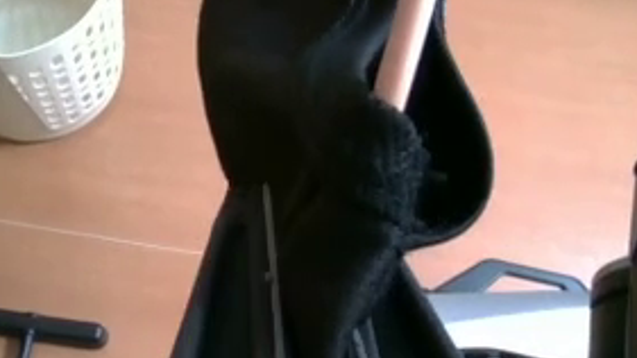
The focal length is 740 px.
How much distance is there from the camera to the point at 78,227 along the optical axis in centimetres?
131.3

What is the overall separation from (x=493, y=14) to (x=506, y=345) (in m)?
0.843

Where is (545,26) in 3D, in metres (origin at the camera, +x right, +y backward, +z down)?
(0.474, -1.658, -0.321)

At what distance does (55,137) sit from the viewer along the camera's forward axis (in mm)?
1353

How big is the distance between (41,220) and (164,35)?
465 mm

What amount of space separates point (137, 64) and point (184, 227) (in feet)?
1.218

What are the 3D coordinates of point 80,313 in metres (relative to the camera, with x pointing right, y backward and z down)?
(-0.419, -1.241, 0.236)

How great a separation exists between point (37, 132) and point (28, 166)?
85 millimetres

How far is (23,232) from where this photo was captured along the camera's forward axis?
1.296m

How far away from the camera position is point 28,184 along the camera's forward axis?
4.395 feet

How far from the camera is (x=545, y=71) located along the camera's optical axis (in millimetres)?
1606

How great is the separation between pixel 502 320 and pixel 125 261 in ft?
2.135

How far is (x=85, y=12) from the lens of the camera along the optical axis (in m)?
1.441

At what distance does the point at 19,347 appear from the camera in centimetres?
119.9

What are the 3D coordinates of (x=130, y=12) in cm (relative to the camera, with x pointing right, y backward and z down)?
(-39.5, -153.6, -34.5)

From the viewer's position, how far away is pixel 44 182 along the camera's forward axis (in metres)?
1.346

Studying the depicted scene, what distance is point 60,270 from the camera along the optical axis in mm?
1273
